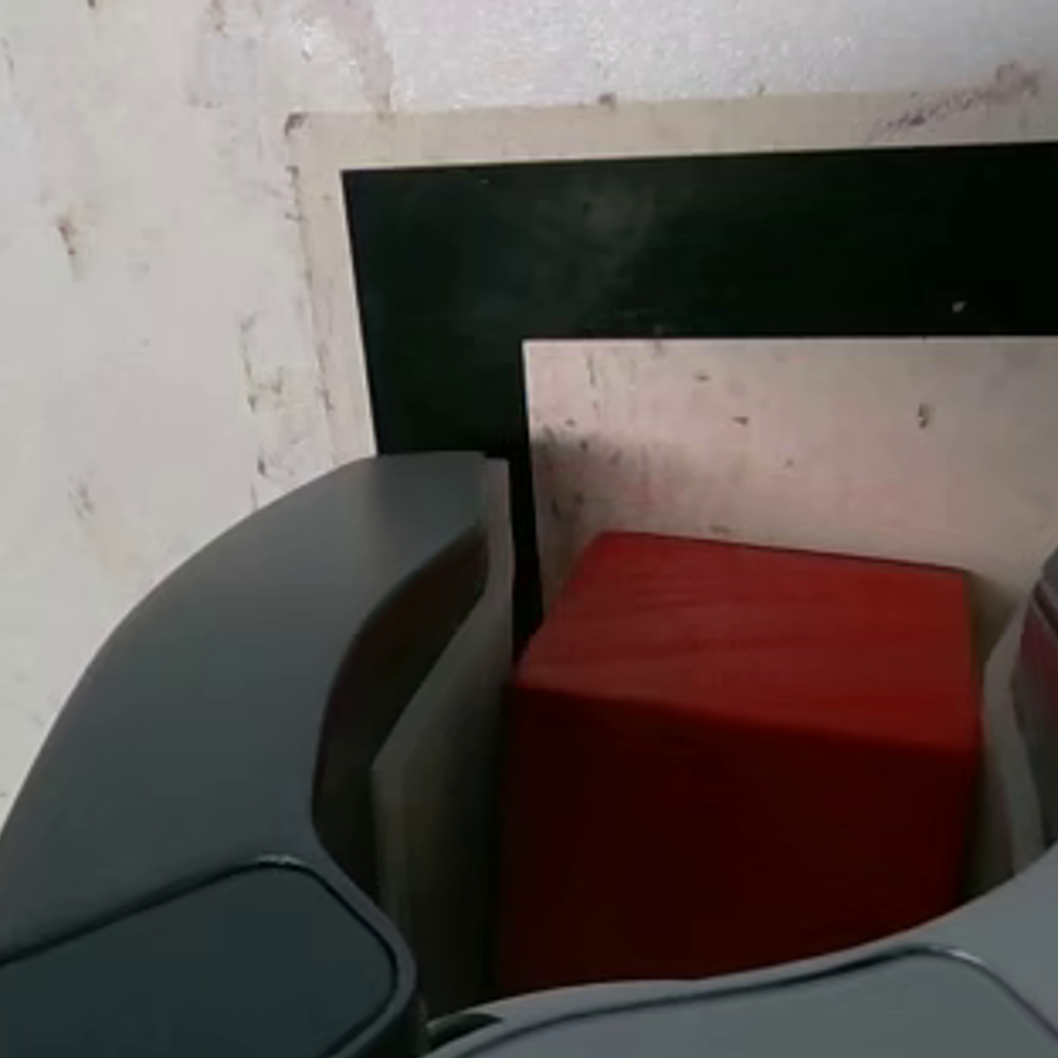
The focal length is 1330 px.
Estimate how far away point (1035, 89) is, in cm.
11.8
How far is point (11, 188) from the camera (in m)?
0.148
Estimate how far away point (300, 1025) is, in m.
0.067
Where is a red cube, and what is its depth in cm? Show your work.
Position in the image: (740, 727)
Opposite edges: (506, 760), (974, 776)
Size in pixels = √((974 − 506)² + (776 − 760)²) = 468 px
Physical size ≈ 3.9 cm
Distance = focal length × physical size ÷ size in pixels = 1330 × 3.9 ÷ 468 = 11.1 cm
